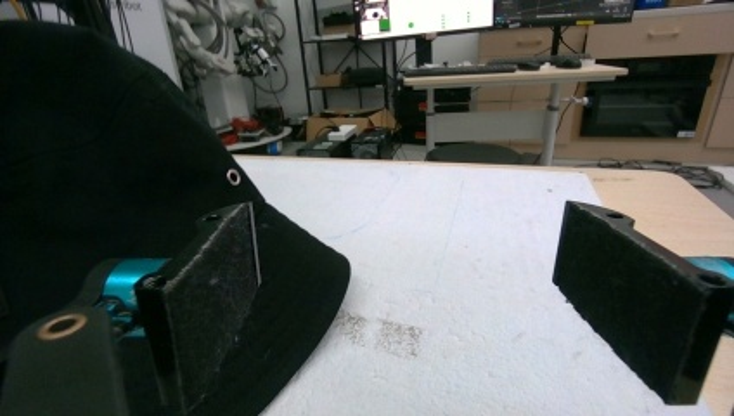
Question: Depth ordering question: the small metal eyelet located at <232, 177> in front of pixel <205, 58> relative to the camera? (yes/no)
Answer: yes

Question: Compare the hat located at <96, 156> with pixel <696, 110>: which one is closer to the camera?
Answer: the hat located at <96, 156>

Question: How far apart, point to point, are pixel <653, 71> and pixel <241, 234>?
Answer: around 2.79 m

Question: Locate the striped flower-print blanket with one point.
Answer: not in this picture

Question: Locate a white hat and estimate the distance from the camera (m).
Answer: can't see any white hat

